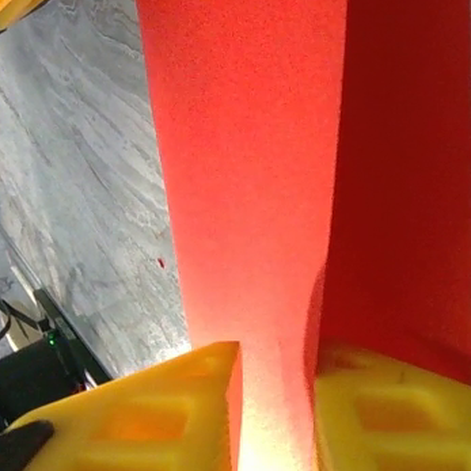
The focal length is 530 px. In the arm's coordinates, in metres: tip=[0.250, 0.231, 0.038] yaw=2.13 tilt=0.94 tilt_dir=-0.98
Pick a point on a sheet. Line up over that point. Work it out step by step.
Sheet: pixel (253, 80)
Spot straight below the gripper: (335, 325)
Gap right in the image ≈ -0.034 m
Gap up in the image ≈ 0.039 m
Image right, in the arm's axes = (cos(yaw), sin(yaw)) = (cos(2.13), sin(2.13)) = (-0.531, 0.848)
Image up, in the arm's axes = (-sin(yaw), cos(yaw)) = (-0.848, -0.531)
Move = gap right · image right + gap up · image up = -0.034 · (-0.531, 0.848) + 0.039 · (-0.848, -0.531) = (-0.015, -0.050) m
New position = tip + move = (0.250, 0.231) + (-0.015, -0.050) = (0.235, 0.181) m
Length of the move = √((-0.015)² + (-0.050)²) = 0.052 m
Already lined up (within 0.02 m)? 0.052 ≥ 0.02, so no
